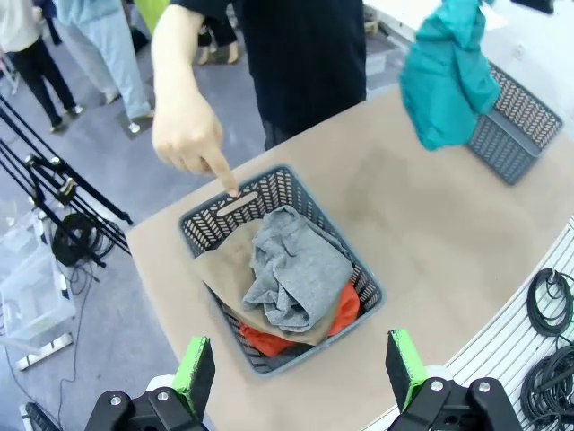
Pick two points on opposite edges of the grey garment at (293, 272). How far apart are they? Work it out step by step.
Real size ≈ 14.1 cm
Endpoints: (253, 249), (338, 298)
Size in the image = √((338 - 253)² + (298 - 249)²) = 98 px
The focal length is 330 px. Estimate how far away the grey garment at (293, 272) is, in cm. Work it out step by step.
Depth = focal length × real size / size in the image = 330 × 14.1 / 98 = 47.5 cm
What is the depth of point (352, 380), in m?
0.495
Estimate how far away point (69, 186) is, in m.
1.037
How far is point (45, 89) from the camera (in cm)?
196.2
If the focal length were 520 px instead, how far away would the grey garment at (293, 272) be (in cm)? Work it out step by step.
Depth = focal length × real size / size in the image = 520 × 14.1 / 98 = 74.8 cm
